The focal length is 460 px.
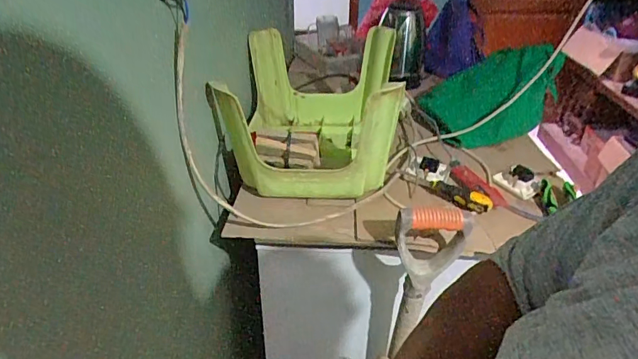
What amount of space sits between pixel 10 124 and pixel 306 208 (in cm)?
46.7

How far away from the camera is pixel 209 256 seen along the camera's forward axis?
877mm

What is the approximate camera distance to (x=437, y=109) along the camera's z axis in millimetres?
1154

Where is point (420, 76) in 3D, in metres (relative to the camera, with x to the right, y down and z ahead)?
(0.296, -0.299, 1.325)

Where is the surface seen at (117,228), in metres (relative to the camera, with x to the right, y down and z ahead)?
(-0.353, 0.086, 0.796)

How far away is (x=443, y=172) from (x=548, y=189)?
198 millimetres

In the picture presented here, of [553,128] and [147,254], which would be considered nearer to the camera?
[147,254]

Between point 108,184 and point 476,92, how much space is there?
89.9 cm

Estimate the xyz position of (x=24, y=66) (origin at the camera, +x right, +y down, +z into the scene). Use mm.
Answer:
(-373, -143, 576)

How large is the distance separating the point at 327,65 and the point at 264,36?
1.147 feet

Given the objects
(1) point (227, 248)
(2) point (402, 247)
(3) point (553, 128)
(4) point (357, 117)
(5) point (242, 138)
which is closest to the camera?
(2) point (402, 247)

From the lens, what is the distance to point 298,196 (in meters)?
0.838

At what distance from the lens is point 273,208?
80.4 centimetres

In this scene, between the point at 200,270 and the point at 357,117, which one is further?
the point at 357,117

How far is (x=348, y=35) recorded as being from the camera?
1.420 metres

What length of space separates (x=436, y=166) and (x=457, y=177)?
45 mm

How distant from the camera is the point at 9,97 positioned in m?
0.621

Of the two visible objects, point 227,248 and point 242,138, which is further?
point 227,248

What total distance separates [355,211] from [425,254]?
142 millimetres

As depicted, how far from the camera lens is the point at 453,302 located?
369 millimetres

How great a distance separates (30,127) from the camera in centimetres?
64.3

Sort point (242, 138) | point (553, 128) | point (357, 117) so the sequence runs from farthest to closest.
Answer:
1. point (553, 128)
2. point (357, 117)
3. point (242, 138)

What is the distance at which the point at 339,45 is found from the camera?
1.399 m
